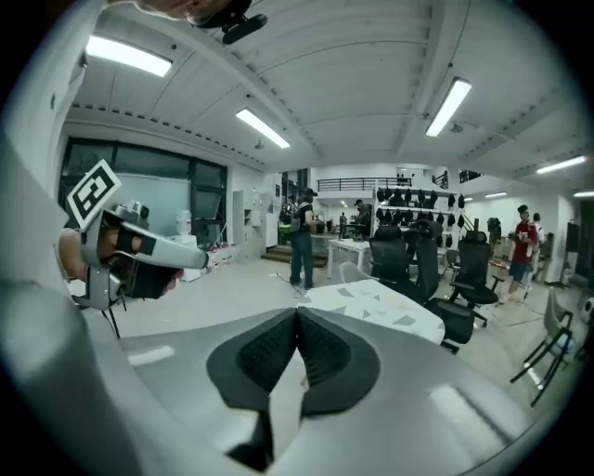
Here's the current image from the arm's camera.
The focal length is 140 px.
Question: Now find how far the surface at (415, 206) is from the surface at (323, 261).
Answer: The distance is about 238.4 cm.

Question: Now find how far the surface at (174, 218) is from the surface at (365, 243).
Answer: The distance is about 389.9 cm.

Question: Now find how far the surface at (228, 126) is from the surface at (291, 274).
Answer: The distance is about 296.4 cm.

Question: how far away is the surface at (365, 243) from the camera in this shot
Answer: The depth is 226.4 cm.

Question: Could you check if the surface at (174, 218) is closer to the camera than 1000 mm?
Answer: No.

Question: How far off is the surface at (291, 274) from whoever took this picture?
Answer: Looks like 241.3 cm.

